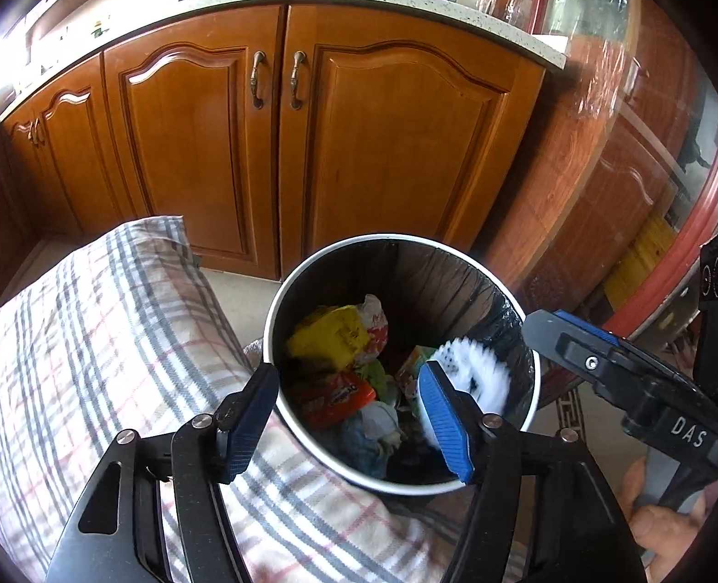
measured depth of the point at (441, 520): 14.2 centimeters
checked cloth pixel: (108, 342)
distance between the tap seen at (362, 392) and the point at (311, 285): not found
pixel of the yellow wrapper: (333, 332)
orange packet (x, y): (337, 396)
round bin (x, y): (287, 287)
